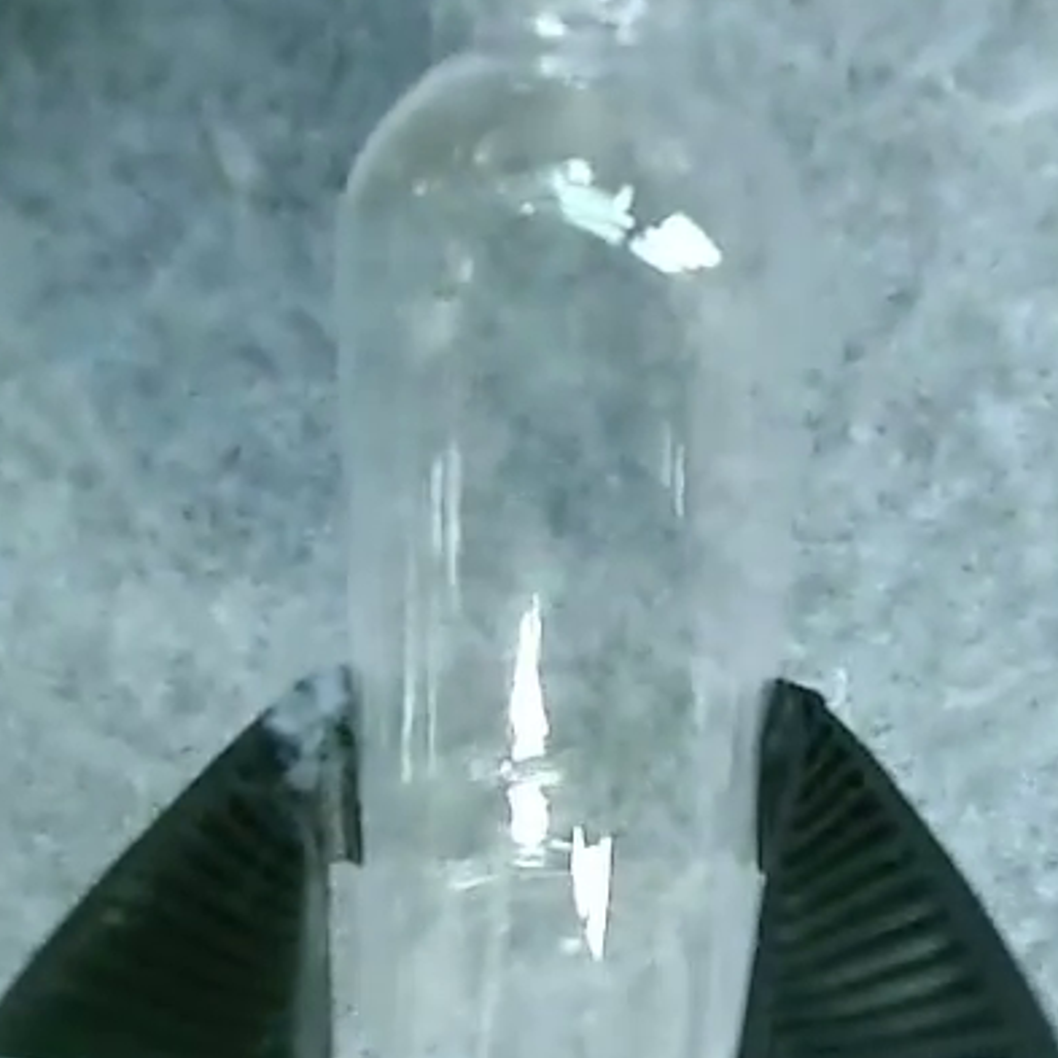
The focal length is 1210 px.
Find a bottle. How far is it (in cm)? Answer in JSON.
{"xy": [572, 294], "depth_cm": 11.7}
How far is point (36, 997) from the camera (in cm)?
8.0
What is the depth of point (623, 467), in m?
0.123
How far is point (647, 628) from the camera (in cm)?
12.9
